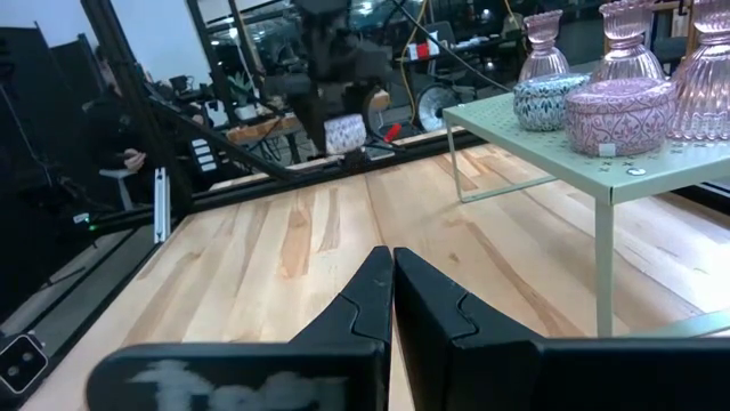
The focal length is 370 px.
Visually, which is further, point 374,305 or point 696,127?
point 696,127

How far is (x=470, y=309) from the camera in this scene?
68 mm

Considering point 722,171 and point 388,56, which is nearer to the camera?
point 722,171

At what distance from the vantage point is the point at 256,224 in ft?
2.09

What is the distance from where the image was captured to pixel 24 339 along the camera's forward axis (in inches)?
14.52

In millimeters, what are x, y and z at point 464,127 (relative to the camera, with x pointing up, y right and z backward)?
(90, 116, -426)

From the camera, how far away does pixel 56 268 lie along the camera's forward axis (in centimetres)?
67.6

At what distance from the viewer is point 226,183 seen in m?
0.85

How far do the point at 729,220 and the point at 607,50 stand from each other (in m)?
0.22

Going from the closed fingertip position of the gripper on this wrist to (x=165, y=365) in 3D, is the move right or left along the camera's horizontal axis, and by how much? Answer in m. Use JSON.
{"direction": "left", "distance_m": 0.029}

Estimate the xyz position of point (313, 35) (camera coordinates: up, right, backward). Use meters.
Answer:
(0.199, -0.060, -0.434)

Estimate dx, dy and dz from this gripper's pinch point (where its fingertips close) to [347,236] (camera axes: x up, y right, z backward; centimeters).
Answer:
(-2.6, -3.4, -41.3)

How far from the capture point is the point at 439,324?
0.06 metres

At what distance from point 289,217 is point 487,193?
1.060 feet

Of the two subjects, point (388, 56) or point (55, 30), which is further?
point (55, 30)

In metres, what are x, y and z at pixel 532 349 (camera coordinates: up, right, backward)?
(-0.014, 0.017, -0.037)

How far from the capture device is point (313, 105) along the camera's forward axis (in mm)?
450

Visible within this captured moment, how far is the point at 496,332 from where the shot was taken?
6.0cm

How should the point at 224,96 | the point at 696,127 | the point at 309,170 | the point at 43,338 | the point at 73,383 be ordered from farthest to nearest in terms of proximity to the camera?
the point at 224,96 > the point at 309,170 > the point at 43,338 > the point at 73,383 > the point at 696,127

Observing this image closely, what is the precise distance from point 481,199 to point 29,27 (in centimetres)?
367.4

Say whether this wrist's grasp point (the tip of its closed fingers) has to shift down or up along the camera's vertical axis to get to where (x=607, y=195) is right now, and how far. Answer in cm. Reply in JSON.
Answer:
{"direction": "up", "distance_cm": 2.4}

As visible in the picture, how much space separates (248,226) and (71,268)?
0.33 meters

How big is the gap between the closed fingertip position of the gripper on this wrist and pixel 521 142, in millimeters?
246

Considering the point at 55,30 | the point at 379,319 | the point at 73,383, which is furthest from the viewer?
the point at 55,30

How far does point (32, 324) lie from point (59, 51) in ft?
10.89

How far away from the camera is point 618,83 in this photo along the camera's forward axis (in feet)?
0.80

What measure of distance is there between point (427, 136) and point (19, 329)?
2.562ft
